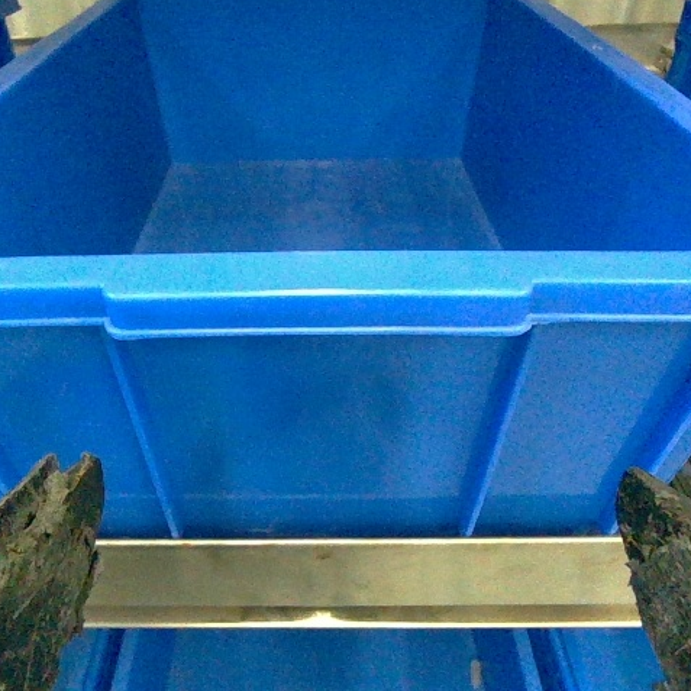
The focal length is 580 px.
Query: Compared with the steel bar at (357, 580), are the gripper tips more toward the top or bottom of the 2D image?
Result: top
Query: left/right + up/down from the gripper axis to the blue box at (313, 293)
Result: left by 0.3 inches, then up by 0.2 inches
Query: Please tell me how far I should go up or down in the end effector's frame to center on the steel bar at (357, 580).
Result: down by 6.1 inches
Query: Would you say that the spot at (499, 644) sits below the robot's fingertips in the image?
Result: yes
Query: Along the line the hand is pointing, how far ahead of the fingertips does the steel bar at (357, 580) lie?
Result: 4.0 inches
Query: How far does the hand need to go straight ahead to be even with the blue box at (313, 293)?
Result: 2.5 inches
